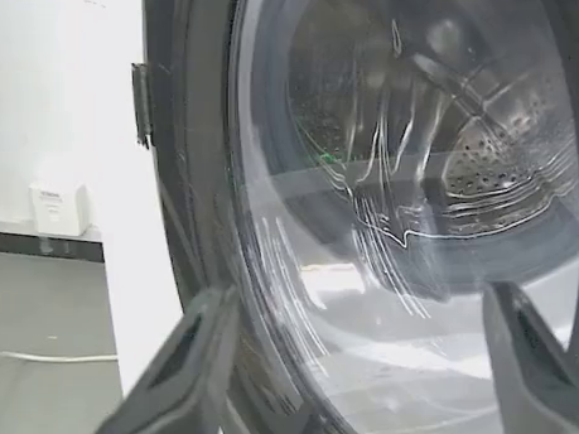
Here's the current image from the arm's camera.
Is it the case that the point at <134, 313> lies farther from the camera than the point at <25, 148>? Return a boolean.
False
If you stretched a string from the point at <20, 203> straight to the point at <134, 313>, how long would it be? Answer in a sentence.
Measured in 3D, the distance from the point at <20, 203> to the point at <134, 313> is 0.76 metres.
So which is further, the point at <70, 425> or the point at <20, 149>? Answer in a sentence.
When the point at <70, 425> and the point at <20, 149> are compared by camera distance, the farther is the point at <20, 149>.
How far back from the lens is the point at <87, 298>? Answer in a sentence.
Seen from the camera, the point at <87, 298> lies at a depth of 1.15 metres.
Estimate how far from the lens the point at <20, 203> is. Answer in a sentence.
Seen from the camera, the point at <20, 203> lies at a depth of 1.26 metres.
Tell me the distance from the camera to the point at <66, 160>. Answer in a sentence.
From the viewpoint of this photo, the point at <66, 160> is 1.20 metres away.
